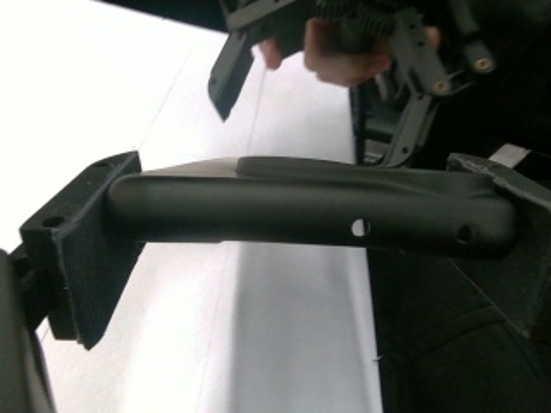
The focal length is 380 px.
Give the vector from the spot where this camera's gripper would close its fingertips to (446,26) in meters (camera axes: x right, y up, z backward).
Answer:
(0.085, 0.088, -0.085)

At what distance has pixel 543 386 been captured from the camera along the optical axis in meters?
0.215

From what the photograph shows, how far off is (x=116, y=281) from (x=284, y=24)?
16.4 centimetres

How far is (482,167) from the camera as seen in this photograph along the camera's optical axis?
92mm

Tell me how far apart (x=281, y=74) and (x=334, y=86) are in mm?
69

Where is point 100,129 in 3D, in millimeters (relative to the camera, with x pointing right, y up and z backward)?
(-155, 68, -326)

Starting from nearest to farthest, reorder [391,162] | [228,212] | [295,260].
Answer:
[228,212] → [391,162] → [295,260]

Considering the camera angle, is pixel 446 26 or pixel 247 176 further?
pixel 446 26

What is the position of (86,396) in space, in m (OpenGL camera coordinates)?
(-0.099, -0.100, -0.193)

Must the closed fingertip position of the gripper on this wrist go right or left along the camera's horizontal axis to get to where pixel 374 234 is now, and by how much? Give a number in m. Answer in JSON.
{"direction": "right", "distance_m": 0.018}

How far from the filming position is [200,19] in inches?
21.06

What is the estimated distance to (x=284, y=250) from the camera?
11.28 inches

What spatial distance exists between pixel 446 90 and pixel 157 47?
0.365 meters

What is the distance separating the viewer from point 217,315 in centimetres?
23.9

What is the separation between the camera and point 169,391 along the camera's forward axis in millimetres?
204

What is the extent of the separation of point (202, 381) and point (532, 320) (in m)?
0.181

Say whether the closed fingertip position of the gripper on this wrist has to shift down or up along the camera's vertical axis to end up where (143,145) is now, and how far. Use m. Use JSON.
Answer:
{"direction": "up", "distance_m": 0.049}

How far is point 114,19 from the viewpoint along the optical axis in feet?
1.490

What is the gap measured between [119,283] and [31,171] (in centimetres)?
24.4

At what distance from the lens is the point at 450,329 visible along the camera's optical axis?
252 mm

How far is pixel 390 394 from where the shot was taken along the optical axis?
236mm

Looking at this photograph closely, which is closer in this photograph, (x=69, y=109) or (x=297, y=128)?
(x=69, y=109)

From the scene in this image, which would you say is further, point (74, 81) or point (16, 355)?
point (74, 81)

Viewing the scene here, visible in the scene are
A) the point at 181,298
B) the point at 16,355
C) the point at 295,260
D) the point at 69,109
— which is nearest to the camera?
the point at 16,355

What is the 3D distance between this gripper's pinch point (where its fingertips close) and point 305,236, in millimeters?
31

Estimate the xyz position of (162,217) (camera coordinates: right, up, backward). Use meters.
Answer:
(-0.024, -0.002, -0.080)

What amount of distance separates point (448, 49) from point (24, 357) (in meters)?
0.217
